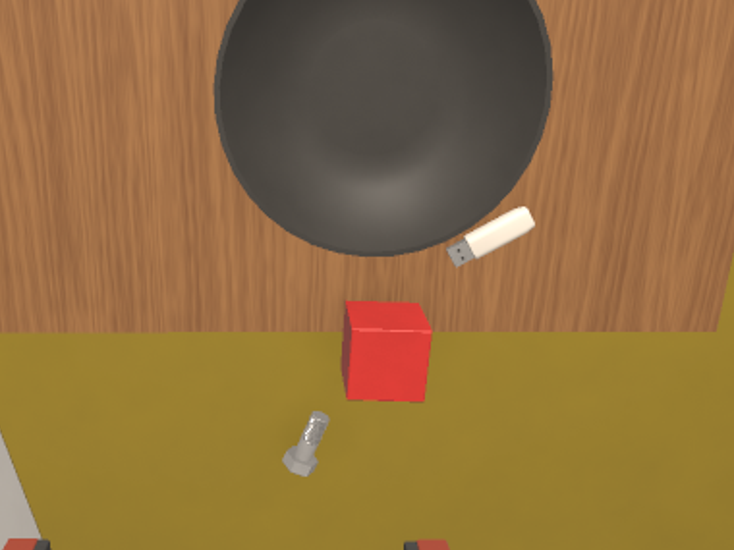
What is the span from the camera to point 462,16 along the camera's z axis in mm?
408

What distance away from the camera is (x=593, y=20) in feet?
1.40

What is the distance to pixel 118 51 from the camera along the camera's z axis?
402mm

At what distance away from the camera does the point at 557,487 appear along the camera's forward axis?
52.4 cm

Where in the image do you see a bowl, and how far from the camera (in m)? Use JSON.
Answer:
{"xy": [383, 83], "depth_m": 0.421}

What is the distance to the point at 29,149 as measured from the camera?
413 millimetres

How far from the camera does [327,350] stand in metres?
0.47

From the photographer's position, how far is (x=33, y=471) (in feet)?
1.57

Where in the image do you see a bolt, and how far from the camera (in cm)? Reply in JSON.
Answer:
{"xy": [306, 446], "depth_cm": 47.7}

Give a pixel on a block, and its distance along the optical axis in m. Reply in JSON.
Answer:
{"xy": [385, 352], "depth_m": 0.430}

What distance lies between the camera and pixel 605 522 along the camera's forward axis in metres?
0.54

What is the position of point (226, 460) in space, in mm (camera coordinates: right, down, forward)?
(-91, 120, 491)

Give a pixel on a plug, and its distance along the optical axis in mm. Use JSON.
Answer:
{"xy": [491, 236], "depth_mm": 450}
